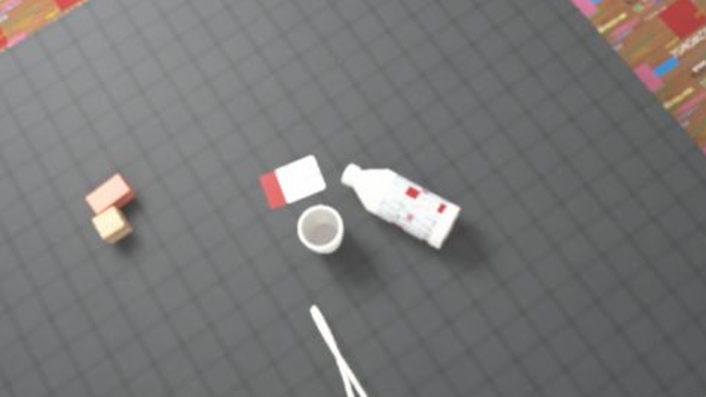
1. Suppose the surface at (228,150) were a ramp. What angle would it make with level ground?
About 0°
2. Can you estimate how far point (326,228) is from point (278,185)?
About 3.9 inches
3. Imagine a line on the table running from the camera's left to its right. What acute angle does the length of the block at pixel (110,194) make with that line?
About 39°
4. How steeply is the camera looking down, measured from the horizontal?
About 75°
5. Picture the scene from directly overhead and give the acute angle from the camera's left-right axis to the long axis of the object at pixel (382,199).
About 30°
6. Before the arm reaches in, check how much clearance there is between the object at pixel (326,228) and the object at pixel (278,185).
About 1.9 inches
